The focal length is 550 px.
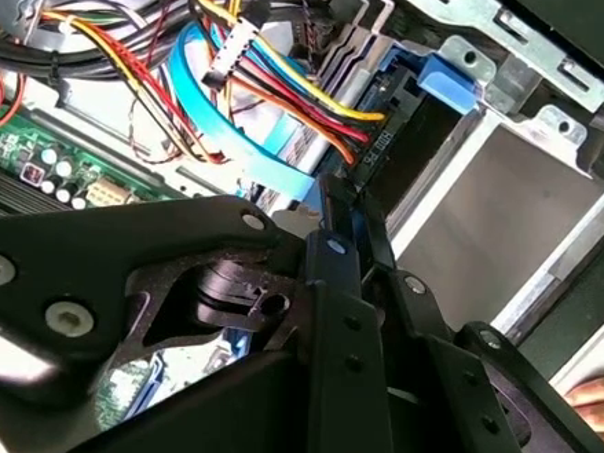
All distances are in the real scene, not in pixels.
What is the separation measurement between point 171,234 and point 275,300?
30mm

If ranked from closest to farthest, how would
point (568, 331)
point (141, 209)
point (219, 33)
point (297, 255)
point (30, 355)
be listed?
point (30, 355) < point (141, 209) < point (297, 255) < point (219, 33) < point (568, 331)

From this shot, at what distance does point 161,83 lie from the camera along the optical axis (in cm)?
23.6

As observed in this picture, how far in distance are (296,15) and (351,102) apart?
8.4 cm

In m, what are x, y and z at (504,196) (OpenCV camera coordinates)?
(0.093, -0.014, 0.249)

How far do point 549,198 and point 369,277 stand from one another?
0.12 metres

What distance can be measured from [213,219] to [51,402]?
0.05 metres

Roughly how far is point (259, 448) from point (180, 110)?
189 millimetres

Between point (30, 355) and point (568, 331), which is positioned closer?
point (30, 355)

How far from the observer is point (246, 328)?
0.11m

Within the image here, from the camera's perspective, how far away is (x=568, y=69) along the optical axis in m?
0.14

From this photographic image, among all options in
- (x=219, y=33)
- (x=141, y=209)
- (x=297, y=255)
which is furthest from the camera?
(x=219, y=33)

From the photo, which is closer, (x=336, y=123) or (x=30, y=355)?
(x=30, y=355)

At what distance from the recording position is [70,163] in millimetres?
299

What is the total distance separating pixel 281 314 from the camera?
4.61 inches

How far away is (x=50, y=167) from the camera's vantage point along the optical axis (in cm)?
30.3

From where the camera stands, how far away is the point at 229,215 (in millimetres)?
111

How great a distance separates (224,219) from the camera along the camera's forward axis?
10.9cm

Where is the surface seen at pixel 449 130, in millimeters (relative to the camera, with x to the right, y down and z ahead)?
(44, -29, 165)

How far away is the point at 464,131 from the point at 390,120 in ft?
0.09

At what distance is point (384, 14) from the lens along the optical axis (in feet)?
0.61

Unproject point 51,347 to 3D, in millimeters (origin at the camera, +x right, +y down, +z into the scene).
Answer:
(-30, 15, 64)
